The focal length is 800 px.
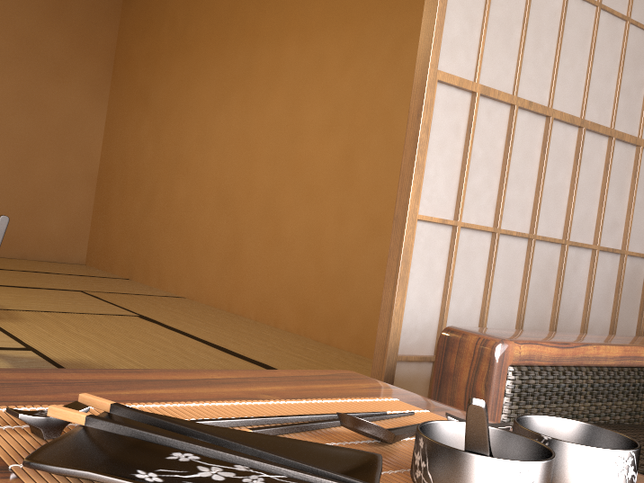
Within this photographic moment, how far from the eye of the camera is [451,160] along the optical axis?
3248mm

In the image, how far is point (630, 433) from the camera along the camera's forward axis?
4.08 feet

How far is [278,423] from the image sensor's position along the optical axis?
0.60 m

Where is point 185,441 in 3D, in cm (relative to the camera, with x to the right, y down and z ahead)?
(-8, 11, 45)

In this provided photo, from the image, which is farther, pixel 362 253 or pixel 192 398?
pixel 362 253

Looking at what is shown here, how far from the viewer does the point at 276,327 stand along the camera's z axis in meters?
4.96

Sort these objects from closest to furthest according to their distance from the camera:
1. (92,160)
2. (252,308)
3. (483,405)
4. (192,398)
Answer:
(483,405) → (192,398) → (252,308) → (92,160)

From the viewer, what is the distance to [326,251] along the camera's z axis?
4.66 metres

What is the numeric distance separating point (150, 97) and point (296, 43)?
2.02 meters

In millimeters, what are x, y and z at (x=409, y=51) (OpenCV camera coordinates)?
(470, -1020, 4285)

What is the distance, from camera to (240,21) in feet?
18.6

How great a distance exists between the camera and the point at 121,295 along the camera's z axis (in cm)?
545

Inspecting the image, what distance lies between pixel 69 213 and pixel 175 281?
1813 millimetres

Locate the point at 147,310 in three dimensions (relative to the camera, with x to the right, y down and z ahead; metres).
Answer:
(-1.07, 0.42, 4.86)

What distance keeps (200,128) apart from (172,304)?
1415mm

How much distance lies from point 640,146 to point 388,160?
2.25 meters

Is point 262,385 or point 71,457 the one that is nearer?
point 71,457

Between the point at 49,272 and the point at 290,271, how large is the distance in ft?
7.66

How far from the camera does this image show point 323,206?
4722 millimetres

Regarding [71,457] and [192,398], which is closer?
[71,457]

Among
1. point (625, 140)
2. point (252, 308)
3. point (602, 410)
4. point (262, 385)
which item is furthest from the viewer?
point (252, 308)

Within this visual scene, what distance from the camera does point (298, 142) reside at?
498 cm

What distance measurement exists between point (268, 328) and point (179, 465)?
4.43 m
